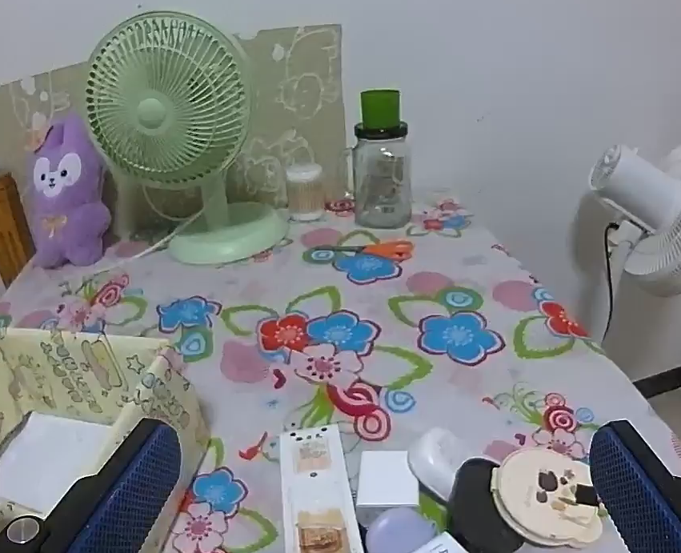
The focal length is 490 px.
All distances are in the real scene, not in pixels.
- I want to know how far the spot at (541, 16) is from the spot at (262, 458). No need to be exact. Tell me briefly.
- Looks like 0.77 m.
- The spot at (149, 344) vs the spot at (268, 344): is the first one nearer the camera?
- yes
- From this vantage point, how far off is the spot at (563, 78)? No need to be exact. Tell me briefly.
- Somewhere near 0.75 m.
